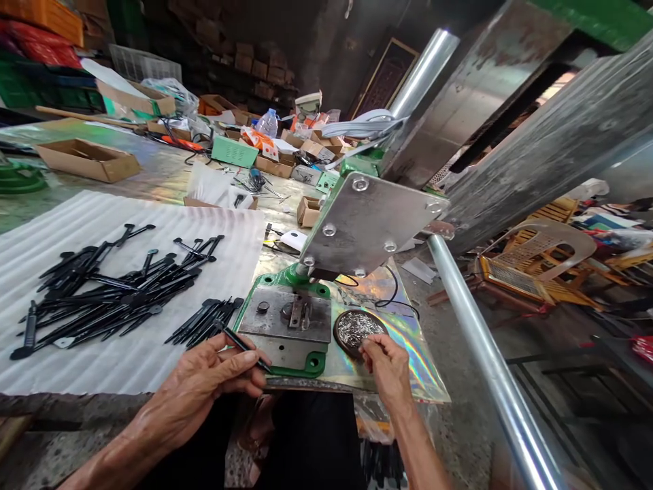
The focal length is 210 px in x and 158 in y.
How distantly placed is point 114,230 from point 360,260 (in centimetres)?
52.9

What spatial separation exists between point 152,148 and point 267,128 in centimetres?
50.4

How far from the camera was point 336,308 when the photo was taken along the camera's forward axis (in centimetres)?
47.1

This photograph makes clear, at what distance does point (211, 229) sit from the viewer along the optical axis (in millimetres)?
528

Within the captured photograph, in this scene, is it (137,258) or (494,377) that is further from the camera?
(137,258)

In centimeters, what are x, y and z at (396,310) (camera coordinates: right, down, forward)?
(17.1, 21.3, 53.0)

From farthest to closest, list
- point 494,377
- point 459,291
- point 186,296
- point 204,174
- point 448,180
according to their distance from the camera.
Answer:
point 448,180 > point 204,174 > point 186,296 > point 459,291 > point 494,377

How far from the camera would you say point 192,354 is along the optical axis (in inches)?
8.18

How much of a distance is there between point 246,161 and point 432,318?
1533mm

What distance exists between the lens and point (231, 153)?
83.6 centimetres

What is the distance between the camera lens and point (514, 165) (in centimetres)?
114.9

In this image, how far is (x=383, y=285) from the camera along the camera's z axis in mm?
596

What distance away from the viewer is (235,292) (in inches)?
16.40

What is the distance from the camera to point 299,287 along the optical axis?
17.29 inches

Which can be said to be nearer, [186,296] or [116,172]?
[186,296]

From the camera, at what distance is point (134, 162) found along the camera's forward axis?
0.592m

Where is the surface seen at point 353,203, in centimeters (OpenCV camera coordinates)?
(1.9, -3.9, 15.5)

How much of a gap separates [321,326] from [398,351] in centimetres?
12.8

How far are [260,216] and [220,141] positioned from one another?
1.840 ft

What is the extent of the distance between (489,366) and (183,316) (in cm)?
40.8

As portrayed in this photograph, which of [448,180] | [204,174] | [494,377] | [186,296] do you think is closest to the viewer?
[494,377]

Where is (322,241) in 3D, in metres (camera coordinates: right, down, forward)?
(-0.003, -0.004, 0.190)

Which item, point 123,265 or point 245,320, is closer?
point 245,320
